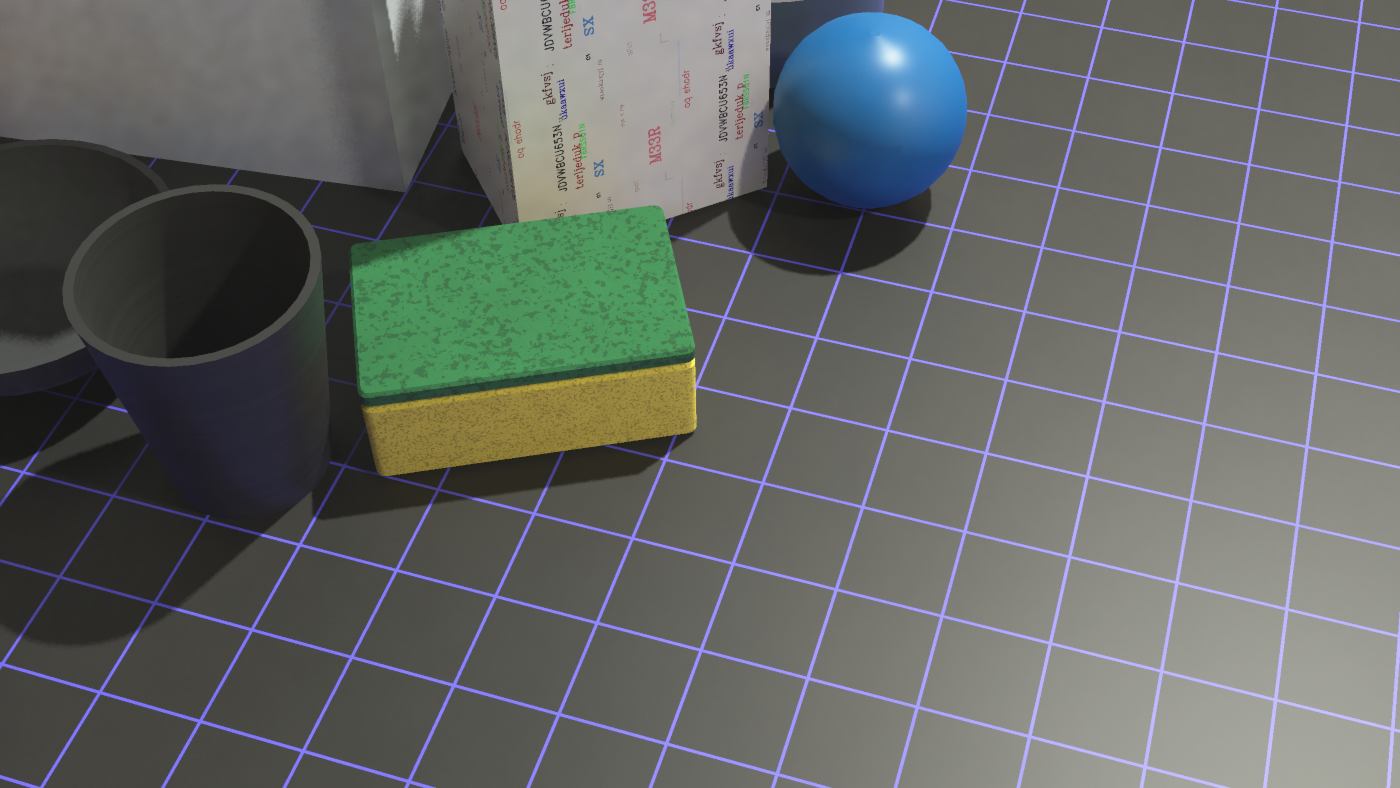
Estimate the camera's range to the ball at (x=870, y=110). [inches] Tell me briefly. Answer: Roughly 23.3 in.
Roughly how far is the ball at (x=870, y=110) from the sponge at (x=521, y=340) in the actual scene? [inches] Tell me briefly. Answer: The distance is about 5.6 in.
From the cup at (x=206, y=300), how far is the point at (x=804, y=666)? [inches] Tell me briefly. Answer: 8.5 in or so.
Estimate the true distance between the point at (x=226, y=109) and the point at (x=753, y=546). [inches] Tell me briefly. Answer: That's roughly 10.0 in.
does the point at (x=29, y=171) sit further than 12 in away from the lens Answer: yes
